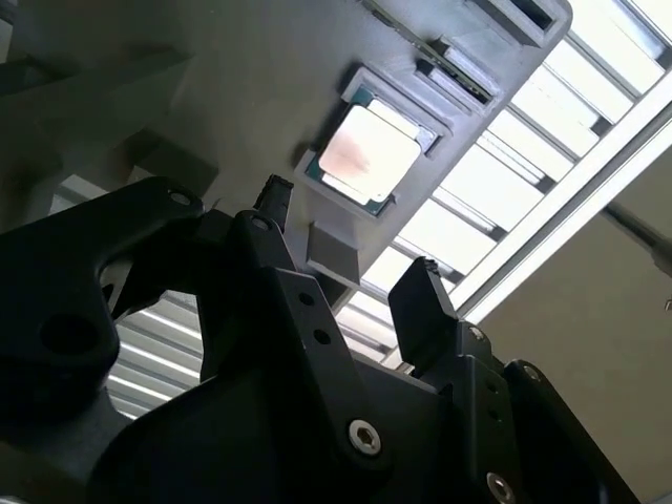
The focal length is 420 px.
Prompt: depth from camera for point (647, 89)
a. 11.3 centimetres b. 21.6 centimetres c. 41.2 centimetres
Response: b

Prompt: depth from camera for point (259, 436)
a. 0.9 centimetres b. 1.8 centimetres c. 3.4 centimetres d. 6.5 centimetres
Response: d

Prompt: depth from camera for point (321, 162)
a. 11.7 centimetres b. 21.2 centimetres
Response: b

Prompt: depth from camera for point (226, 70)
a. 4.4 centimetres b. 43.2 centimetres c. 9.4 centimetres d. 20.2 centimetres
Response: d

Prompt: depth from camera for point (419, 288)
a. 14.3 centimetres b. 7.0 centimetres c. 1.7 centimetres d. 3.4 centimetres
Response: a

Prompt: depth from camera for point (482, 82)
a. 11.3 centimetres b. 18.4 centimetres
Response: b

